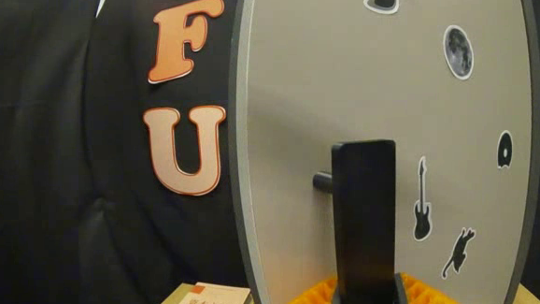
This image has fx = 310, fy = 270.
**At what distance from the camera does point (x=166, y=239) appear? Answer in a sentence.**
Point (x=166, y=239) lies at roughly 92.8 cm from the camera.

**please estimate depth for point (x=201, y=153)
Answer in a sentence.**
In camera coordinates, point (x=201, y=153) has a depth of 84.3 cm.

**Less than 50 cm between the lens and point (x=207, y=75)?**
nope

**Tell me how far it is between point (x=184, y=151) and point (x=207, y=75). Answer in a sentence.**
A string stretched from point (x=184, y=151) to point (x=207, y=75) would measure 24.5 cm.

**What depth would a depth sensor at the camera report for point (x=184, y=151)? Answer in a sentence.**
The distance from the camera to point (x=184, y=151) comes out to 86.0 cm.

